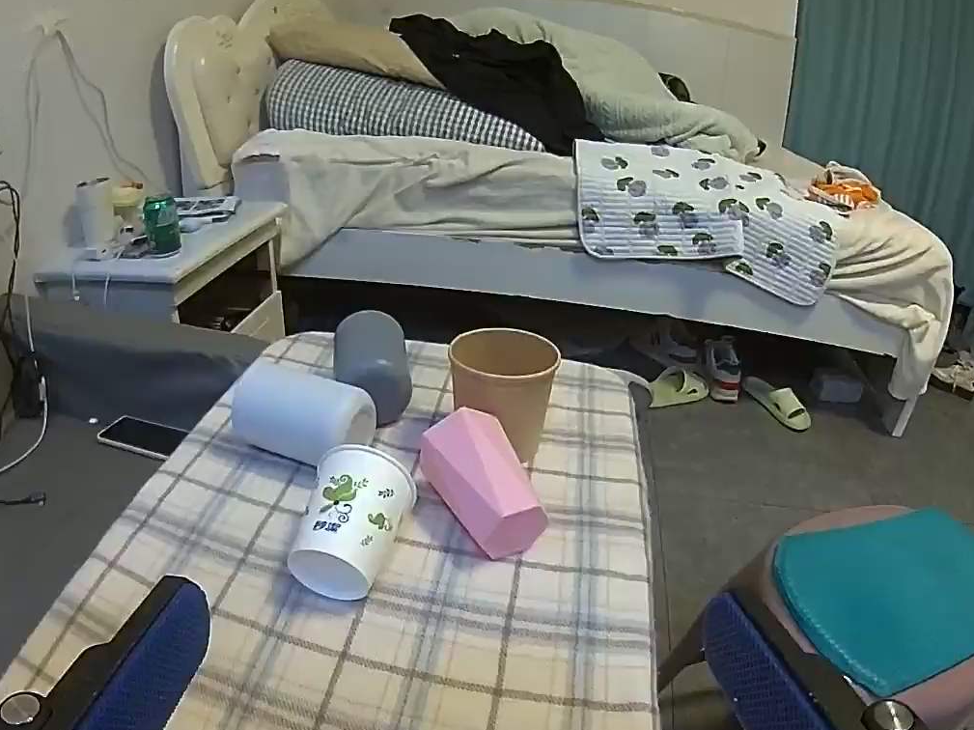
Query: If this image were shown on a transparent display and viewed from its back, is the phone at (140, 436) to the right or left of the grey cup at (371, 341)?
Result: Right
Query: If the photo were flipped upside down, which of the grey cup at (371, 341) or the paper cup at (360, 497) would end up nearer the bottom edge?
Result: The grey cup
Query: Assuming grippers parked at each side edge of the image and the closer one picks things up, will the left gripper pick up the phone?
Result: Yes
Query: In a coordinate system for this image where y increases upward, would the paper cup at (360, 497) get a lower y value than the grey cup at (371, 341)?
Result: Yes
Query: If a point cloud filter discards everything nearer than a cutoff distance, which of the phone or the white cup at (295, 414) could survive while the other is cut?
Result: The phone
